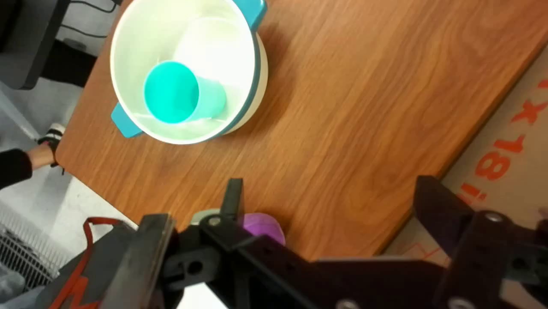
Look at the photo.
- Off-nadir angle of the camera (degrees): 15
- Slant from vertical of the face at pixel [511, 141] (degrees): 19
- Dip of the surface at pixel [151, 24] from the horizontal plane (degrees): 75
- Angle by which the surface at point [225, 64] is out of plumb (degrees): 84
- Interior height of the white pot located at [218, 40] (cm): 5.7
